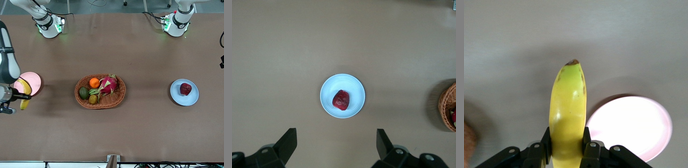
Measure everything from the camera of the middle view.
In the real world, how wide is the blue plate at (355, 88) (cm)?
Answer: 20.1 cm
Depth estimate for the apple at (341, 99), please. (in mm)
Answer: 541 mm
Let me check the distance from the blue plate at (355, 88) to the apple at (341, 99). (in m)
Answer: 0.104 m
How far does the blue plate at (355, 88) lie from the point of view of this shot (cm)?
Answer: 61.3 cm
